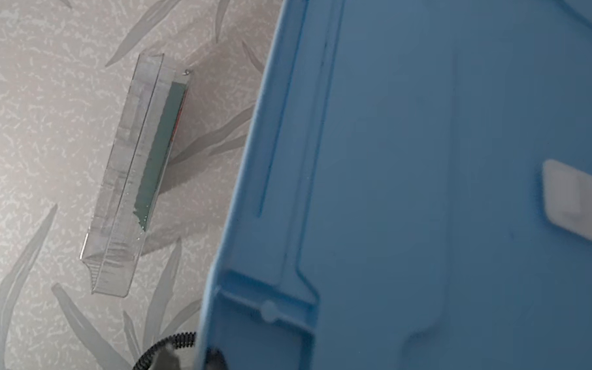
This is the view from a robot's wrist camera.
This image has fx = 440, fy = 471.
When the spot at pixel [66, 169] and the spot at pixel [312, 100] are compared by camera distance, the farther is the spot at pixel [66, 169].
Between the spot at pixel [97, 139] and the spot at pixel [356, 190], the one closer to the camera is the spot at pixel [356, 190].
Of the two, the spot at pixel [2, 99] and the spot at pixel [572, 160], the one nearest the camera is the spot at pixel [572, 160].
